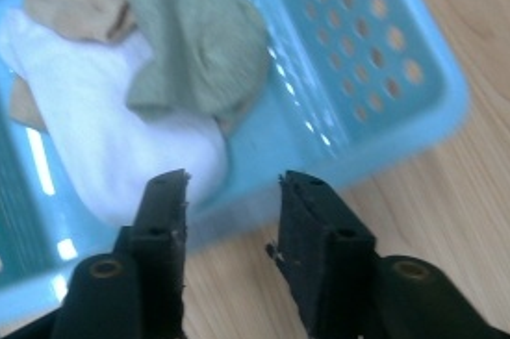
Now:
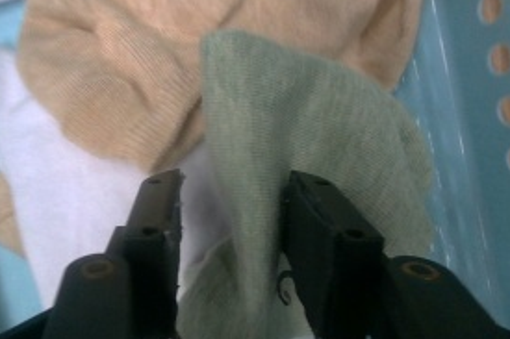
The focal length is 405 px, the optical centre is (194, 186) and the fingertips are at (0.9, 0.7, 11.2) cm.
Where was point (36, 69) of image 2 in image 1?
[36, 5]
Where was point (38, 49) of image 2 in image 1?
out of view
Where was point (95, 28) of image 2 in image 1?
out of view
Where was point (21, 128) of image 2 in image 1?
[28, 40]
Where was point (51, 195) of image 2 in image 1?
[51, 74]
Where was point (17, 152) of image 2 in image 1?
[27, 53]
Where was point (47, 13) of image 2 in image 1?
out of view
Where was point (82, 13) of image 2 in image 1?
out of view
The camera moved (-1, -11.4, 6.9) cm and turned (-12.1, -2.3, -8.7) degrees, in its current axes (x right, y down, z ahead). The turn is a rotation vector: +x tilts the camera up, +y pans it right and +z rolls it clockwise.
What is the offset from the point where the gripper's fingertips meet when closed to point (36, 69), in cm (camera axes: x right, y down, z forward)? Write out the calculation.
Match in image 1: (36, 5)
Lens distortion: small
Without the rotation = (36, 5) rotated by (12.1, 2.3, 8.7) degrees = (74, -131)
Shift in y = -131 - 69 = -200 px
Pixels from centre = -131 - 186 = -317 px
Depth = (focal length * move down - pixels from centre * move ahead) / shift = (405 * (-11.4) - (-317) * 6.9) / (-200) = (-4617 - (-2187.3)) / (-200) = -2429.7 / (-200) = 12.1 cm
Right of the camera = (x - centre x) * depth / focal length = (36 - 194) * 12.1 / 405 = -4.7 cm
Down from the camera = (y - centre y) * depth / focal length = (69 - 186) * 12.1 / 405 = -3.5 cm
Offset = (right, down, depth) - fingertips = (-4.7, -3.5, 12.1) - (0.9, 0.7, 11.2) = (-5.6, -4.2, 0.9) cm
Between the fingers? no
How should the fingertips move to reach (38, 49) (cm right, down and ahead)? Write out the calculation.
Match in image 1: out of view, so can't triangulate
Estimated depth ≈ 12.4 cm
Right of the camera = (x - centre x) * depth / focal length = (38 - 194) * 12.4 / 405 = -4.8 cm
Down from the camera = (y - centre y) * depth / focal length = (49 - 186) * 12.4 / 405 = -4.2 cm
Offset = (right, down, depth) - fingertips = (-4.8, -4.2, 12.4) - (0.9, 0.7, 11.2) = (-5.7, -4.9, 1.2) cm
Between the fingers? no
